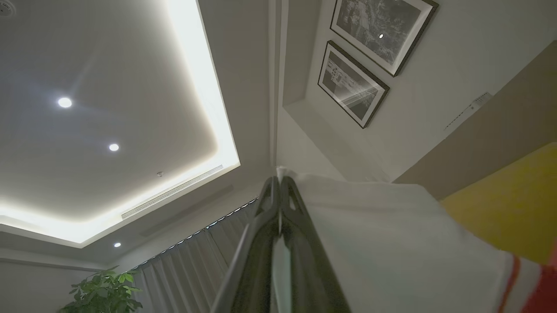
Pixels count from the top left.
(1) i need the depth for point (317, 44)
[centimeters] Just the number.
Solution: 178.3
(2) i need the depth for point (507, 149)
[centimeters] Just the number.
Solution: 73.8
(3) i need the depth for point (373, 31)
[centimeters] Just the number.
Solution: 127.3
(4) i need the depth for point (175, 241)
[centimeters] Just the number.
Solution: 333.5
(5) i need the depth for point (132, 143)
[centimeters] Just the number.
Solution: 195.9
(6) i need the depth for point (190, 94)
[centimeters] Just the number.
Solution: 191.8
